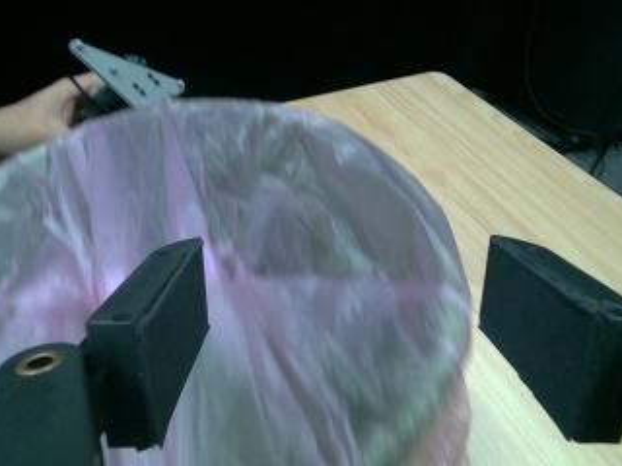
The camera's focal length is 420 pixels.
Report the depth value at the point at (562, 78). I'd estimate 152.3 centimeters.
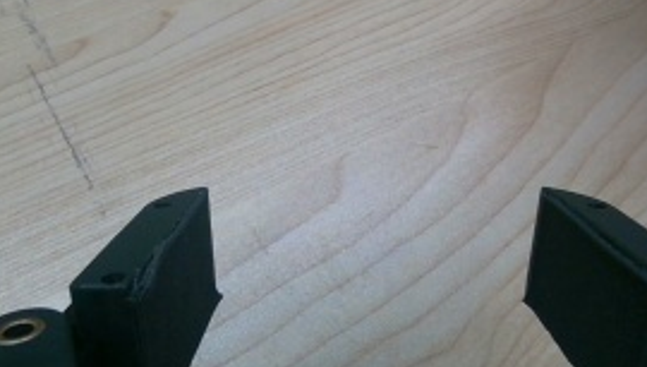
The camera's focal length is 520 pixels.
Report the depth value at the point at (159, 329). I'd estimate 7.6 centimeters.
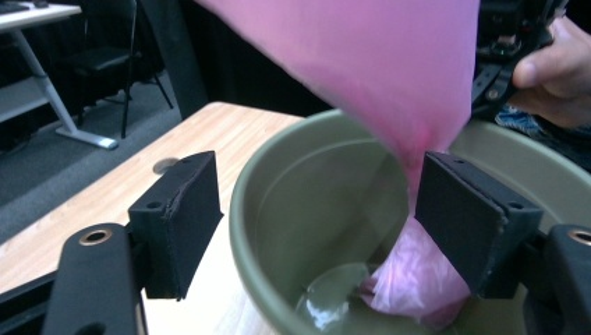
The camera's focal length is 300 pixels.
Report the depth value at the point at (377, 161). I'd estimate 28.4 centimeters.
